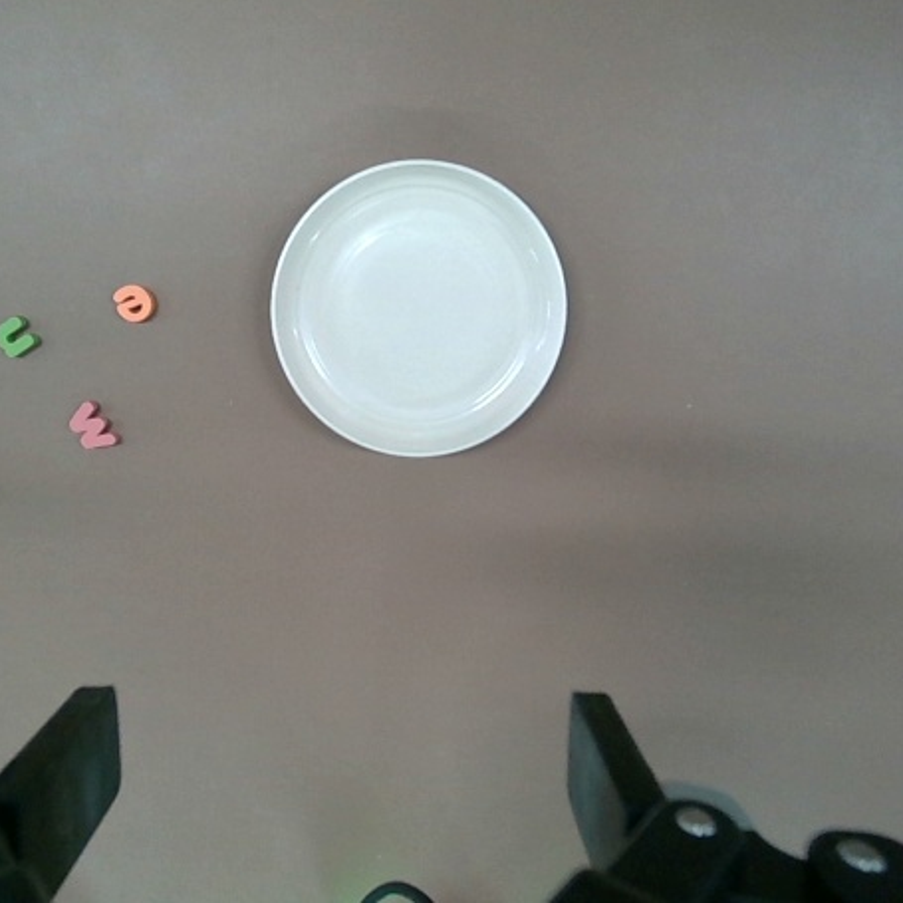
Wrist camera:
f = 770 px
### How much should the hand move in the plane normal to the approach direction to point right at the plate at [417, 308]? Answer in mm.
25 millimeters to the right; 100 millimeters up

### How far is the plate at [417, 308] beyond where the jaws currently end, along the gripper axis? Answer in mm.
385 millimeters

